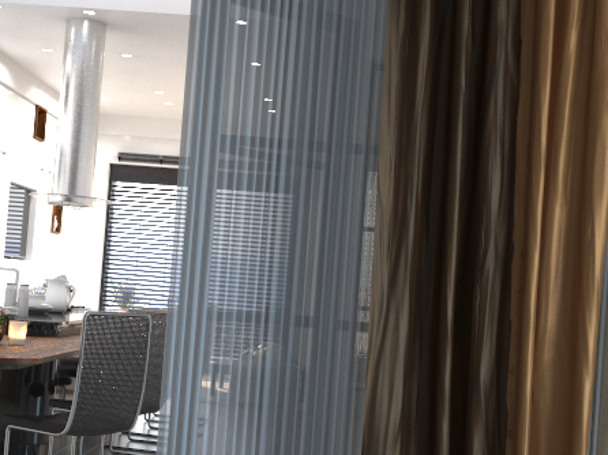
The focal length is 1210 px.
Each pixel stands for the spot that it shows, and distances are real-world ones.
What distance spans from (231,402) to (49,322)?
431 centimetres

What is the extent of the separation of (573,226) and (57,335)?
4846 millimetres

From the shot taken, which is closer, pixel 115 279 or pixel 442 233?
pixel 442 233

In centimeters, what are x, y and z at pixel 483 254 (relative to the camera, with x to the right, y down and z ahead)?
(47, 7, 315)

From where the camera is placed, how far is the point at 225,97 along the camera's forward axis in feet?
10.8

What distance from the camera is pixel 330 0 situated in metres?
3.30

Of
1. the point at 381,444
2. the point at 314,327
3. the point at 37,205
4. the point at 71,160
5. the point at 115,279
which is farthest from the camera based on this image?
the point at 115,279

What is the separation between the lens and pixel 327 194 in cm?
327

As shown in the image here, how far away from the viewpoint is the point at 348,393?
3.21 metres

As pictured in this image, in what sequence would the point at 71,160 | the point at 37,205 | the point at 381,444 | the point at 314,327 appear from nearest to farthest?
the point at 381,444 < the point at 314,327 < the point at 71,160 < the point at 37,205

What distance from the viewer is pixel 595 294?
3.12 m

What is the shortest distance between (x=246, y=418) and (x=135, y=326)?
2921mm

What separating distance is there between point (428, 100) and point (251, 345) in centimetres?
80

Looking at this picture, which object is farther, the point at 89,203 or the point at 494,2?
the point at 89,203

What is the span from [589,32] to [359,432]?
1231 millimetres

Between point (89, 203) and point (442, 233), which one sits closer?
point (442, 233)

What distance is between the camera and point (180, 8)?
981 cm

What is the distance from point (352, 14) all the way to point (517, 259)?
797mm

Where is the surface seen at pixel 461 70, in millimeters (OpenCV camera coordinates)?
(408, -408, 3138)

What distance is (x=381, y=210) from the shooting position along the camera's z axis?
10.1ft

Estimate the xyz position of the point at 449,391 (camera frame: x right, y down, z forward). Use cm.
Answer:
(37, 42, 309)

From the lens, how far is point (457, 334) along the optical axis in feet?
10.4

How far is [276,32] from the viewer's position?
327 centimetres
